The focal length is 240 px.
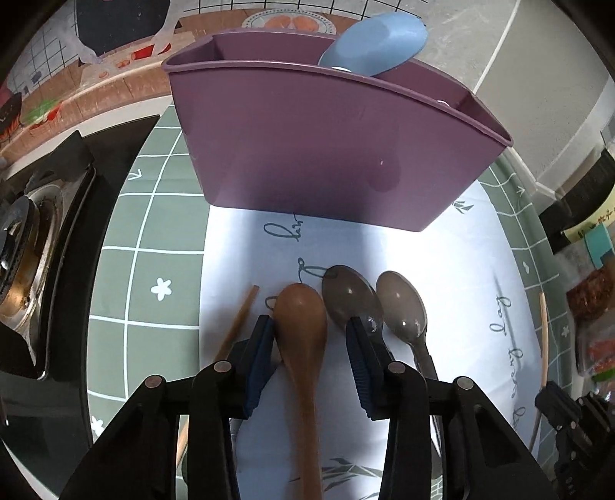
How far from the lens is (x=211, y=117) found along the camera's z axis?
0.09 metres

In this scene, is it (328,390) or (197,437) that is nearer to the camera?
(197,437)

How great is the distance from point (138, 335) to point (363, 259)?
6.01 inches

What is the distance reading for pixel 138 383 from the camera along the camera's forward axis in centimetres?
9.6

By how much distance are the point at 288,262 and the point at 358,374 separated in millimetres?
82

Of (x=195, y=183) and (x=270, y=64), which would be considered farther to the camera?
(x=195, y=183)

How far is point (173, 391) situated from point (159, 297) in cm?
7.6

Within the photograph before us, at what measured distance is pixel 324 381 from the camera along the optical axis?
11.8 cm

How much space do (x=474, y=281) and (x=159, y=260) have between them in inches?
9.46

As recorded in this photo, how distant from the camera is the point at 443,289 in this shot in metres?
0.16

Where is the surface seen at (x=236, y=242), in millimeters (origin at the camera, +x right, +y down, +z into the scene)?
(-46, -12, 148)

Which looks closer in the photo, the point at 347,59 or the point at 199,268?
the point at 347,59

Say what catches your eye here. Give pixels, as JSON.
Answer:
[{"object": "blue utensil", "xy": [375, 42]}]

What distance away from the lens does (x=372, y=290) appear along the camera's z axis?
0.15m

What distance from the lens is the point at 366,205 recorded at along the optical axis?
5.90 inches

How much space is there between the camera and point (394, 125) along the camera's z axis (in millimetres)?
90

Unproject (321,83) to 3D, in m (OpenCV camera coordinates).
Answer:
(0.005, -0.069, 0.074)

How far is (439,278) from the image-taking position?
16.0 centimetres
